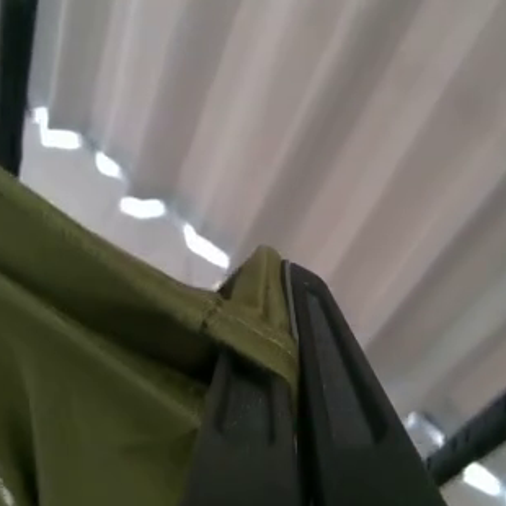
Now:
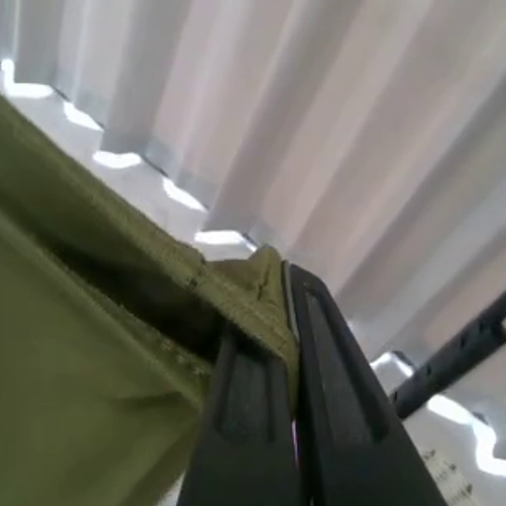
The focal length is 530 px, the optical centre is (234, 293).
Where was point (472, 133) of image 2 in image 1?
[505, 187]
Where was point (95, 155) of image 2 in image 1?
[120, 203]
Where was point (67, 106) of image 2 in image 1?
[98, 156]
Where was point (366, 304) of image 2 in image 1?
[394, 361]
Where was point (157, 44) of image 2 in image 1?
[187, 97]
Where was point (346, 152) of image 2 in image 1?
[374, 205]
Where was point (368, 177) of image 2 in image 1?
[396, 230]
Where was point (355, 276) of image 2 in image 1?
[383, 330]
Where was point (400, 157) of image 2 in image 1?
[430, 211]
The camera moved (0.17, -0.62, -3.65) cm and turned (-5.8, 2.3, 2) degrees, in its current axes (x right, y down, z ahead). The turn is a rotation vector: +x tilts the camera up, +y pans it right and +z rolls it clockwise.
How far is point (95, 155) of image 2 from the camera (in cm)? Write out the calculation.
Match in image 1: (120, 203)
Lens distortion: small
With the camera's turn undone = (120, 203) rotated by (5.8, -2.3, -2) degrees = (91, 150)
Disparity in y = 150 − 155 = -5 px, too small to triangulate
Depth by eye ≈ 159.7 cm
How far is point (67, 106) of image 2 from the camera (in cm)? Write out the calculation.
Match in image 1: (98, 156)
Lens distortion: small
With the camera's turn undone = (98, 156) rotated by (5.8, -2.3, -2) degrees = (64, 101)
Disparity in y = 101 − 106 = -5 px, too small to triangulate
Depth by eye ≈ 171.0 cm
